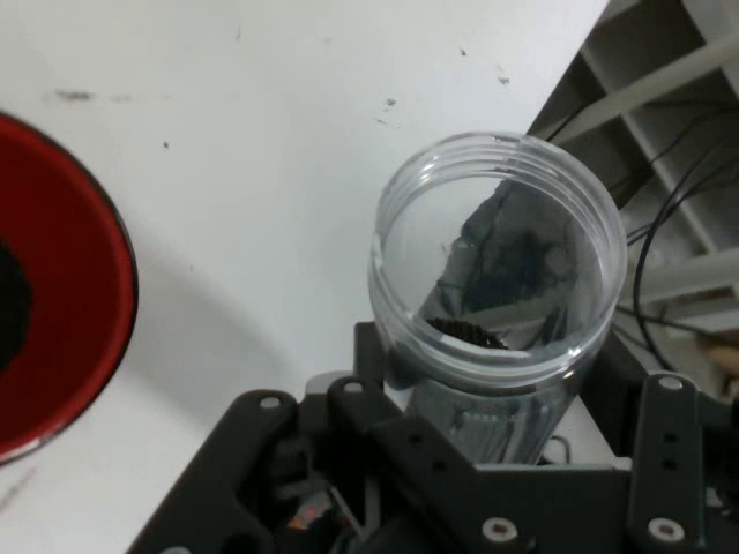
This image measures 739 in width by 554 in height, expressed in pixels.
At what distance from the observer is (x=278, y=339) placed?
41.7cm

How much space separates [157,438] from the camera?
36.7 centimetres

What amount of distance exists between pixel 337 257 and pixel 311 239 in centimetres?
2.2

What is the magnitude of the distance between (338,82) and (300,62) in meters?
0.03

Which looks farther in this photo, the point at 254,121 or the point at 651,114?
the point at 651,114

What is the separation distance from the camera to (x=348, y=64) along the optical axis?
488mm

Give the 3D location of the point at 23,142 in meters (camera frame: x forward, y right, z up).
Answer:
(0.301, -0.148, 0.057)

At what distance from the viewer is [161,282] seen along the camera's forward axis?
1.258 ft

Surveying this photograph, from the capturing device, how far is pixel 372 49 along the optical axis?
1.653ft

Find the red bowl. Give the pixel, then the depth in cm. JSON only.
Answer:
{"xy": [81, 300], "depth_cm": 32.1}

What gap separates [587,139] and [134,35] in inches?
47.76

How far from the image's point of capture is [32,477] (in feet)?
1.09

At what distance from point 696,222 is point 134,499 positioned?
1.24 m

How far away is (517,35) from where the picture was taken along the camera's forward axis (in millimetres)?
603

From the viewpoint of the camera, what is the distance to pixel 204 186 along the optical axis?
16.08 inches

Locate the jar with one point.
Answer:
(497, 266)

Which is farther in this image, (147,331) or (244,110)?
(244,110)

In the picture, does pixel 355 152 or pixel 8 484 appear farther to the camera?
pixel 355 152

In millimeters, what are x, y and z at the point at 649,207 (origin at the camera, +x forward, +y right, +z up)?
(1514, 600, 149)
